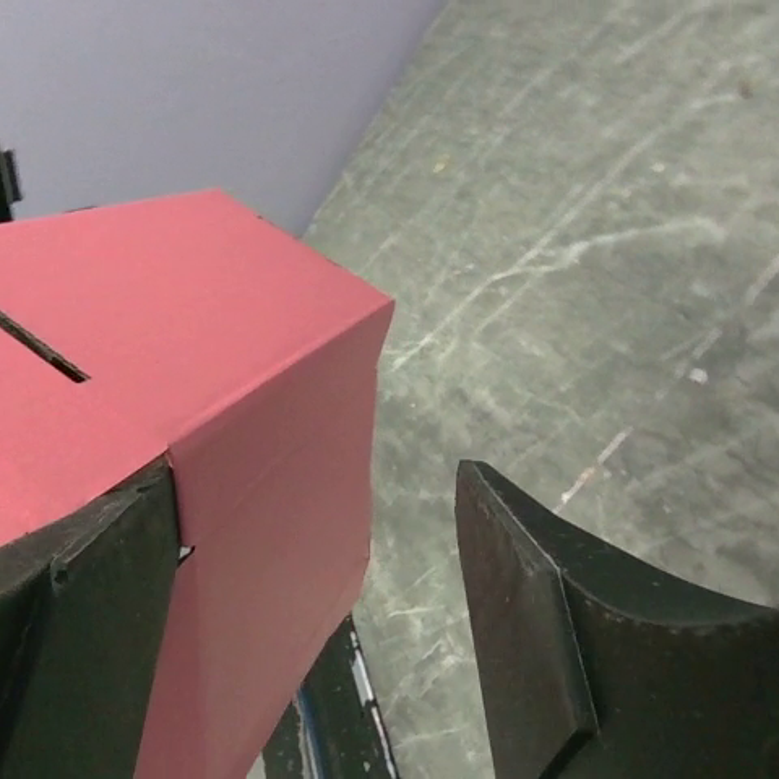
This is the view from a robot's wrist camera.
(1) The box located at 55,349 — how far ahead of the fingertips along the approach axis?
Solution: Approximately 1.9 centimeters
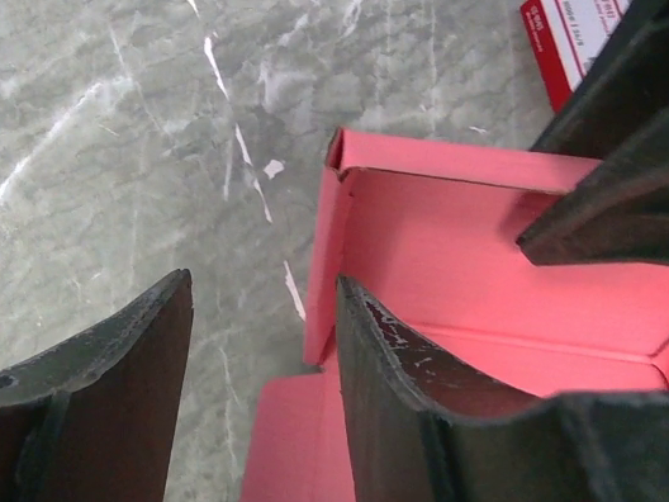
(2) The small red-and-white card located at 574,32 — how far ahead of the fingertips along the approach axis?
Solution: Approximately 11.9 centimeters
